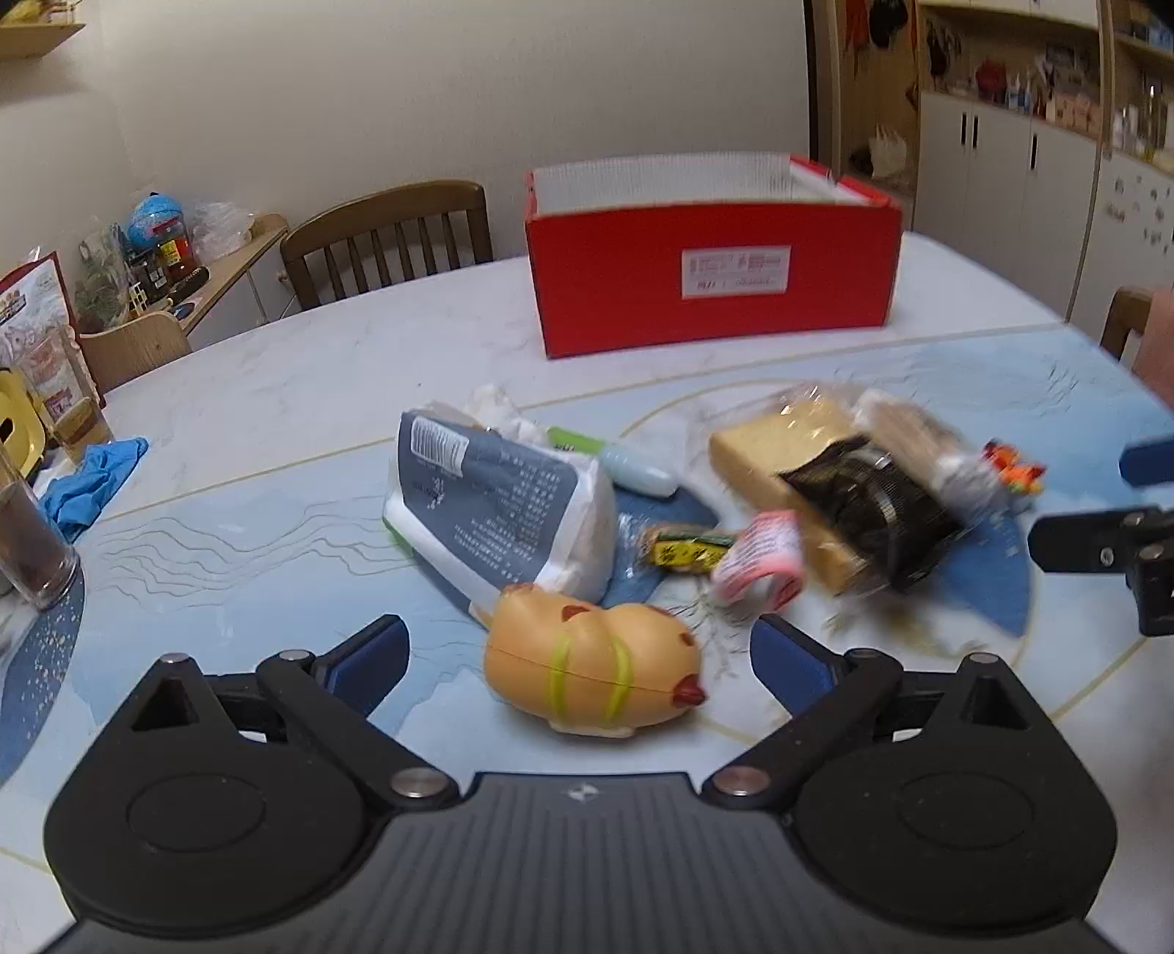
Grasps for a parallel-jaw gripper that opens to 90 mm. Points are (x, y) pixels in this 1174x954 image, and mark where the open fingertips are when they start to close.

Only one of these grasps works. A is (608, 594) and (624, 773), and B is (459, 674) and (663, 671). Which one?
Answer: A

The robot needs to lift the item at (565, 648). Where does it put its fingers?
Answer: [[576, 767], [605, 602]]

